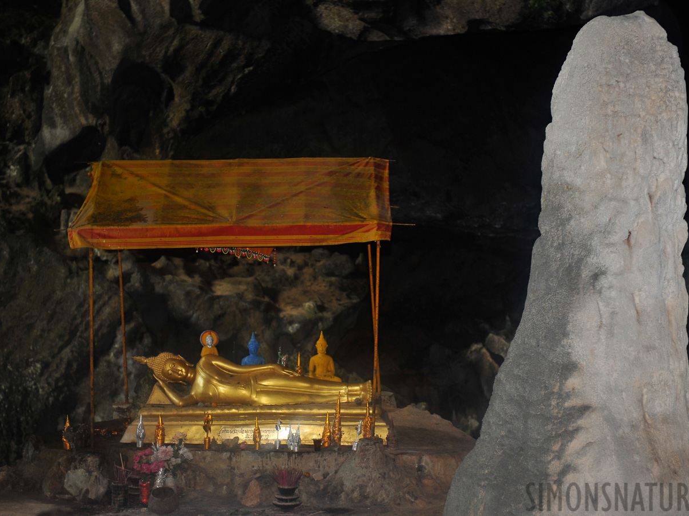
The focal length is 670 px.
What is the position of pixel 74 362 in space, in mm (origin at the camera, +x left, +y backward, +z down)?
(4070, -10208, 1583)

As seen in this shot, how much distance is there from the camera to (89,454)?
21.5 feet

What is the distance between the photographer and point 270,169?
7841 mm

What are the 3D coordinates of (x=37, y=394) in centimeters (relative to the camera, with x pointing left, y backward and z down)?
(449, -988, 199)

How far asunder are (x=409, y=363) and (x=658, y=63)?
9.99 m

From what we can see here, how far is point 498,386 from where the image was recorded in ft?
11.5

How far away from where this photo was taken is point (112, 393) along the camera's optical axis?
10.4 metres

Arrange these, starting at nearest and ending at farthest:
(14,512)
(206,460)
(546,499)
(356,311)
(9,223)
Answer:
(546,499) → (14,512) → (206,460) → (9,223) → (356,311)

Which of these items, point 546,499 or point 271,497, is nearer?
point 546,499

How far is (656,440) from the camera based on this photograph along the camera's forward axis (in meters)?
3.15

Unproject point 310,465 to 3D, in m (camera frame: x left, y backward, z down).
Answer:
(0.33, -6.59, 2.04)

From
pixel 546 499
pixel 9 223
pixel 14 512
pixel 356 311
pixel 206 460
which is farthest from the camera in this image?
pixel 356 311

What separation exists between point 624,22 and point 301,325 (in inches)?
343

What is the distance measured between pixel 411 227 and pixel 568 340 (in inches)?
338

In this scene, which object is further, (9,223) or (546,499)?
(9,223)

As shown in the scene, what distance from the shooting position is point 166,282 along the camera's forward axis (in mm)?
11094

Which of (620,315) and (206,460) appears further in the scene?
(206,460)

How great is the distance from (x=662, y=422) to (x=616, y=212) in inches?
40.6

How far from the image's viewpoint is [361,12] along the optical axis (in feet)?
28.8

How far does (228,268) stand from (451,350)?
4421 millimetres

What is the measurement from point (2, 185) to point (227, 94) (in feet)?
11.6

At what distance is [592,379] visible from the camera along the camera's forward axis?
3.19 metres

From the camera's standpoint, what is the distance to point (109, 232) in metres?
7.08
